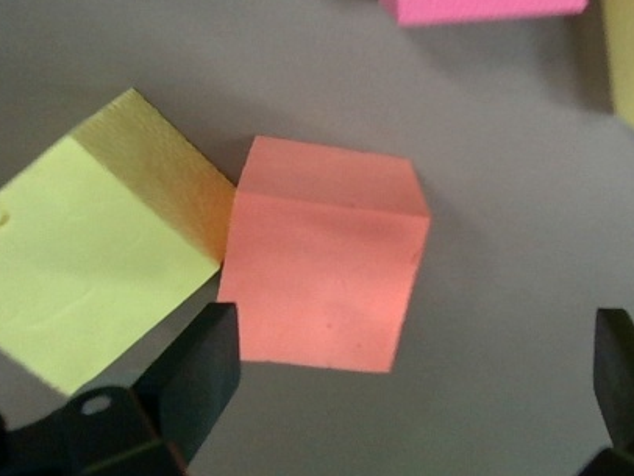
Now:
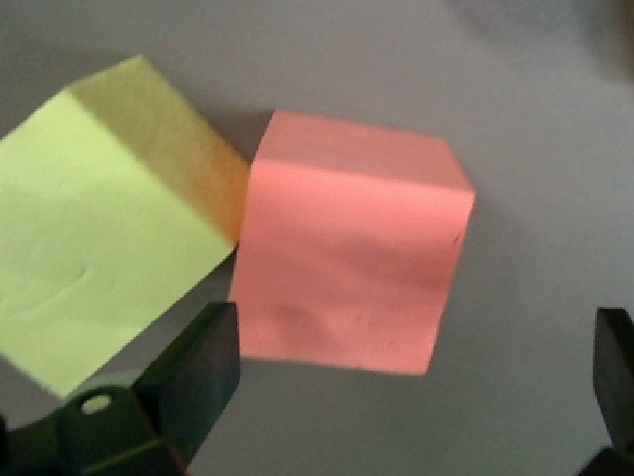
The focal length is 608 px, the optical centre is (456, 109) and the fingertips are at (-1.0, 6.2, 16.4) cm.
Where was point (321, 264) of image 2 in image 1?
[296, 279]
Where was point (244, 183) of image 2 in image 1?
[228, 206]
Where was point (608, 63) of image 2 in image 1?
[559, 89]
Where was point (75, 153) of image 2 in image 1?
[79, 188]
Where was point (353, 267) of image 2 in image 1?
[325, 281]
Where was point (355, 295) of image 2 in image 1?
[326, 305]
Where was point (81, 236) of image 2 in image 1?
[86, 259]
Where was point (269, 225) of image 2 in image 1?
[250, 245]
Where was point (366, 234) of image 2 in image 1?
[336, 252]
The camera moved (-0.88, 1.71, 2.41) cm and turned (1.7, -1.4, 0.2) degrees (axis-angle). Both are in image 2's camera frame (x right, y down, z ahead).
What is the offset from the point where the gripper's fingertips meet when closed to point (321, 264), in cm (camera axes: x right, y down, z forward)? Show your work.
In image 1: (296, 279)
Lens distortion: small
Without the rotation = (296, 279) rotated by (-1.7, 1.4, -0.2) degrees = (311, 298)
Disparity in y = 298 - 264 = 34 px
Pixels from centre = 298 - 109 = 189 px
Depth = (focal length * move down - pixels from centre * move ahead) / disparity = (608 * 1.71 - 189 * 2.41) / 34 = (1039.68 - 455.49) / 34 = 584.19 / 34 = 17.2 cm
Right of the camera = (x - centre x) * depth / focal length = (321 - 456) * 17.2 / 608 = -3.8 cm
Down from the camera = (y - centre y) * depth / focal length = (264 - 109) * 17.2 / 608 = 4.4 cm
Offset = (right, down, depth) - fingertips = (-3.8, 4.4, 17.2) - (-1.0, 6.2, 16.4) = (-2.8, -1.8, 0.8) cm
Is that point where the fingertips would close? maybe
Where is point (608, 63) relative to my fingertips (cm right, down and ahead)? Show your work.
In image 1: (559, 89)
Lens distortion: small
Without the rotation = (559, 89) rotated by (-1.7, 1.4, -0.2) degrees = (574, 107)
Disparity in y = 107 - 63 = 44 px
Pixels from centre = 107 - 109 = -2 px
Depth = (focal length * move down - pixels from centre * move ahead) / disparity = (608 * 1.71 - (-2) * 2.41) / 44 = (1039.68 - (-4.82)) / 44 = 1044.5 / 44 = 23.7 cm
Right of the camera = (x - centre x) * depth / focal length = (608 - 456) * 23.7 / 608 = 5.9 cm
Down from the camera = (y - centre y) * depth / focal length = (63 - 109) * 23.7 / 608 = -1.8 cm
Offset = (right, down, depth) - fingertips = (5.9, -1.8, 23.7) - (-1.0, 6.2, 16.4) = (6.9, -8.0, 7.3) cm
Is that point where the fingertips would close? no
